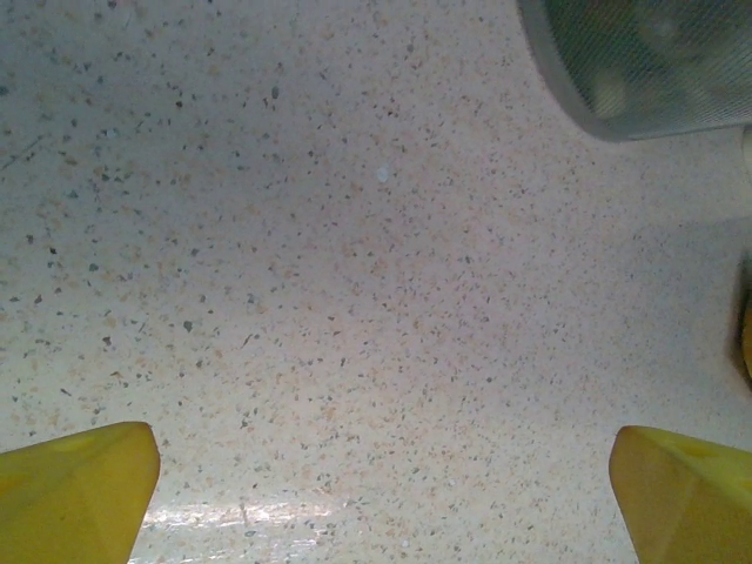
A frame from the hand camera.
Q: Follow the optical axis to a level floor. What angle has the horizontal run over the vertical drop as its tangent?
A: About 34°
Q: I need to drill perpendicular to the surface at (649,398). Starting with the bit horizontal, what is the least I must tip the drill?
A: About 90°
